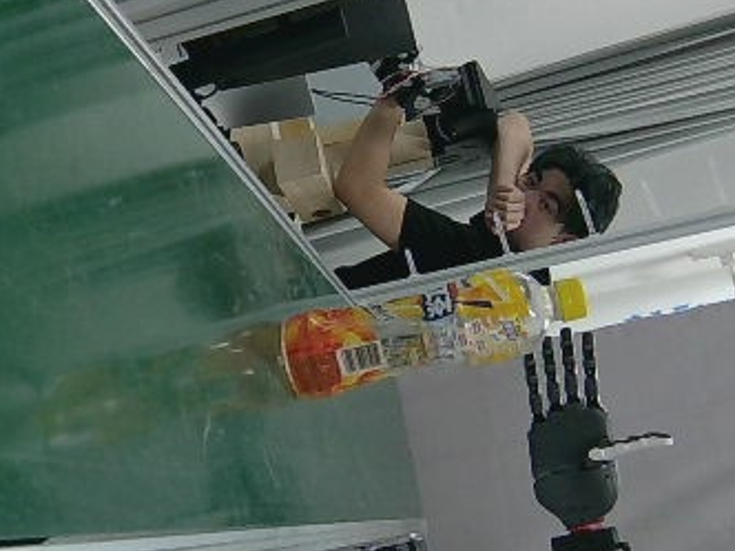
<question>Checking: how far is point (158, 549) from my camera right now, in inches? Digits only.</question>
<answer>15.7</answer>
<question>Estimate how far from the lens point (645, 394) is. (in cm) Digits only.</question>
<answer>175.0</answer>
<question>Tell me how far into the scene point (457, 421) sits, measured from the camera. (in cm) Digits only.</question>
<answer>179.1</answer>
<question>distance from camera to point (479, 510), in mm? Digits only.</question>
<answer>1753</answer>
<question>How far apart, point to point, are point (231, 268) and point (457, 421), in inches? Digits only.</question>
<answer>46.9</answer>
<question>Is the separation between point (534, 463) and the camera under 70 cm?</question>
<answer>No.</answer>
